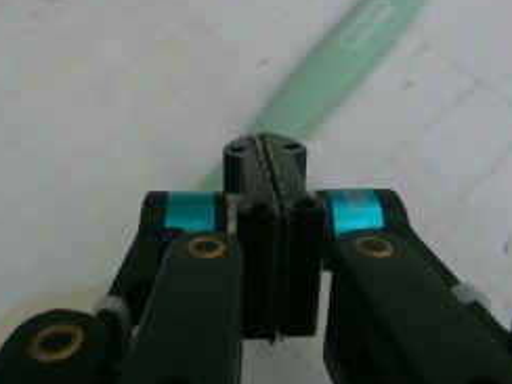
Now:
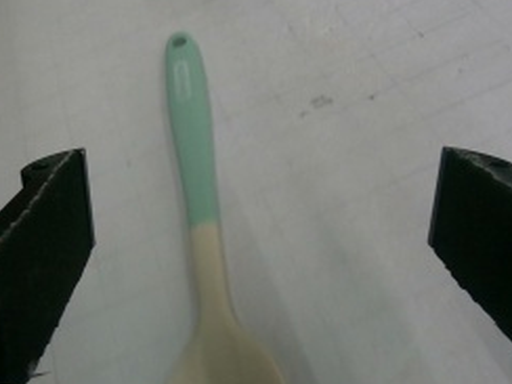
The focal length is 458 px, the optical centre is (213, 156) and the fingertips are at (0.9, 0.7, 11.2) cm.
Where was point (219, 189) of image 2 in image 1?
out of view
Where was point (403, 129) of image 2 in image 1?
[144, 5]
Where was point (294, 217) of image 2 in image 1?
[30, 122]
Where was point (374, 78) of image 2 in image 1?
out of view
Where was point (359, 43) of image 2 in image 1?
out of view
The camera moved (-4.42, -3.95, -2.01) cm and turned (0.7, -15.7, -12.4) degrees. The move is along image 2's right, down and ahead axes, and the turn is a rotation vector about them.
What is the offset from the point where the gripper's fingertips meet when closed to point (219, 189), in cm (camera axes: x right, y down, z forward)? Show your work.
Match in image 1: out of view, so can't triangulate
Estimated depth ~ 18.7 cm
Right of the camera = (x - centre x) * depth / focal length = (219 - 213) * 18.7 / 458 = 0.2 cm
Down from the camera = (y - centre y) * depth / focal length = (189 - 156) * 18.7 / 458 = 1.3 cm
Offset = (right, down, depth) - fingertips = (0.2, 1.3, 18.7) - (0.9, 0.7, 11.2) = (-0.7, 0.6, 7.5) cm
Between the fingers? no
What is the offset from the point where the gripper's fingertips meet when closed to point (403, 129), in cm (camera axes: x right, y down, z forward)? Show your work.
Match in image 1: (144, 5)
Lens distortion: small
With the camera's turn undone = (144, 5) rotated by (-0.7, 15.7, 12.4) degrees = (303, 13)
Disparity in y = 13 - 129 = -116 px
Pixels from centre = 13 - 156 = -143 px
Depth = (focal length * move down - pixels from centre * move ahead) / disparity = (458 * (-3.95) - (-143) * (-2.01)) / (-116) = (-1809.1 - 287.43) / (-116) = -2096.53 / (-116) = 18.1 cm
Right of the camera = (x - centre x) * depth / focal length = (403 - 213) * 18.1 / 458 = 7.5 cm
Down from the camera = (y - centre y) * depth / focal length = (129 - 156) * 18.1 / 458 = -1.1 cm
Offset = (right, down, depth) - fingertips = (7.5, -1.1, 18.1) - (0.9, 0.7, 11.2) = (6.6, -1.8, 6.9) cm
Between the fingers? no
